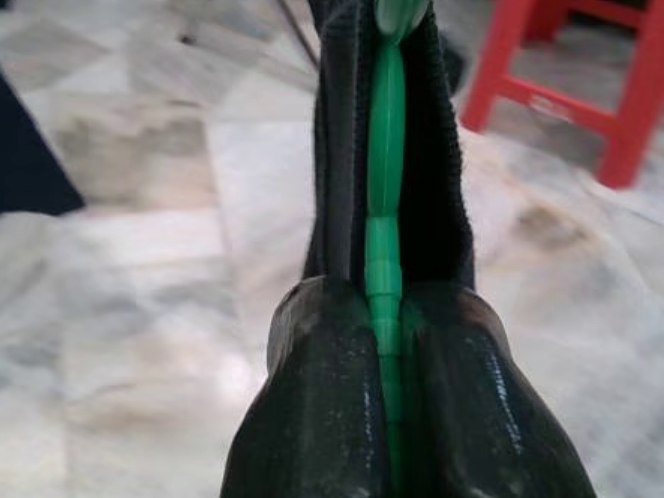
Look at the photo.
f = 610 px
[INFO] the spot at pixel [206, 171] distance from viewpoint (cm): 113.9
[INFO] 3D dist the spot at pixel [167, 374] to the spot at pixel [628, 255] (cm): 76.0
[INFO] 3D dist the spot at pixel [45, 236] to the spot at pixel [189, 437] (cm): 47.6
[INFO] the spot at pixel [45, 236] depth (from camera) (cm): 106.6
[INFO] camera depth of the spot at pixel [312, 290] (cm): 8.1
